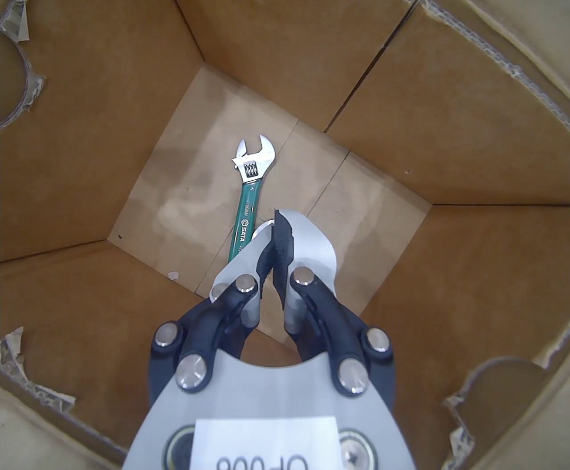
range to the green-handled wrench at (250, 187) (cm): 21.9
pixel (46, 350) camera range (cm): 10.6
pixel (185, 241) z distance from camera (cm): 23.6
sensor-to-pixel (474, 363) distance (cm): 11.2
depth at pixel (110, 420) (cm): 9.9
